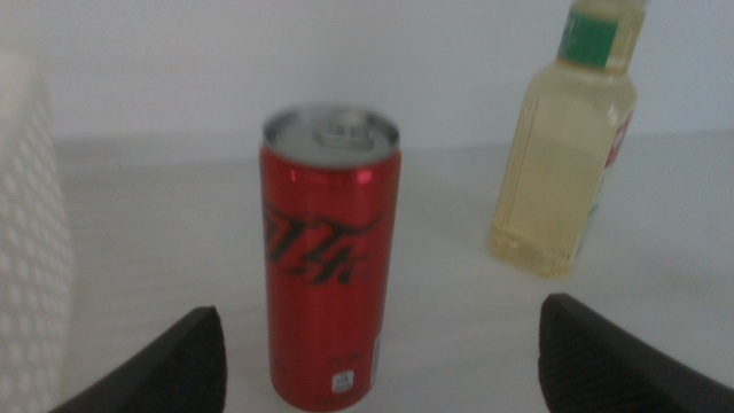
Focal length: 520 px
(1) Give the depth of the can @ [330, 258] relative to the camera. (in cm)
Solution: about 20.4 cm
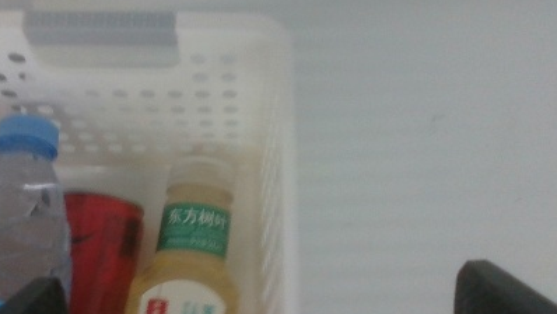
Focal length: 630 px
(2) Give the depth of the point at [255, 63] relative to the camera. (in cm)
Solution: about 31.9 cm
